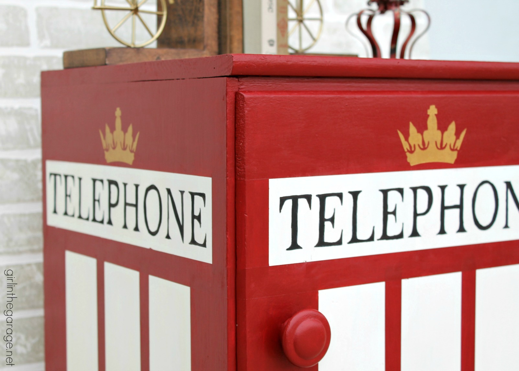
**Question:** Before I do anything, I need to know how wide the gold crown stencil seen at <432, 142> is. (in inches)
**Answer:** 1.8 in

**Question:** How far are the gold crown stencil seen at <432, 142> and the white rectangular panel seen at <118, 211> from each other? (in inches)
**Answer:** 9.7 in

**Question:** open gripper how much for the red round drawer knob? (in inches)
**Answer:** 1.6 in

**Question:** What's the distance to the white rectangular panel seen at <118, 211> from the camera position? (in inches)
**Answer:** 29.3 in

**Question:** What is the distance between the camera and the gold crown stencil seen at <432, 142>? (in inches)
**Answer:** 27.4 in

